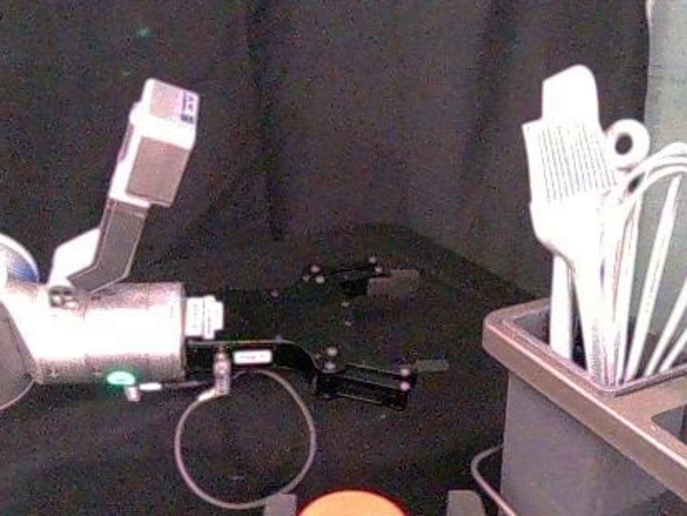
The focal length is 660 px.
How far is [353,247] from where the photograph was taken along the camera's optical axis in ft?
2.73

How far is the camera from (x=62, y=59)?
0.68 m

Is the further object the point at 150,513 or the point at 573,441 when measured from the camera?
the point at 150,513

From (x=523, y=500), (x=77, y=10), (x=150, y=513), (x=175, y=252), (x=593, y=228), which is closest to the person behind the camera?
(x=593, y=228)

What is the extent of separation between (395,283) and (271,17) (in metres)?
0.44

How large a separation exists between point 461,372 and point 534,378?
0.30 metres

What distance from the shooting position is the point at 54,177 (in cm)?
72.5

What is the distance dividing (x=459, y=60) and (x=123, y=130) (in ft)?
1.37

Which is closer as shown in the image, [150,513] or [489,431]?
[150,513]

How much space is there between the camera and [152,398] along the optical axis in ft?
1.72

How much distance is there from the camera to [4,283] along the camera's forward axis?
0.34m

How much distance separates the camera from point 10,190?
28.21 inches

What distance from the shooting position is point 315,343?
0.38 m

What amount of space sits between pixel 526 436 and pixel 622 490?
45mm

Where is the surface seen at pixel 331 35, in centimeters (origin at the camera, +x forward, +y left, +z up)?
(77.8, 1.4, 26.1)

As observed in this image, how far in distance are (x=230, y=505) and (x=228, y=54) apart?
0.50m

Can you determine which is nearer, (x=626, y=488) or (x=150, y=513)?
(x=626, y=488)

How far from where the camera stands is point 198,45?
71.6 centimetres

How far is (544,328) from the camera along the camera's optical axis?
0.30 meters

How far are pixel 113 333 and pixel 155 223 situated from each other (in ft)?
1.49

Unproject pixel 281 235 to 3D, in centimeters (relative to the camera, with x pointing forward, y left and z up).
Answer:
(86.3, 8.1, 2.9)

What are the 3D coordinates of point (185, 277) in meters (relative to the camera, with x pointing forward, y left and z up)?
(0.774, 0.188, -0.023)

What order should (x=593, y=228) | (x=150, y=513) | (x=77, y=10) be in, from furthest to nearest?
(x=77, y=10)
(x=150, y=513)
(x=593, y=228)
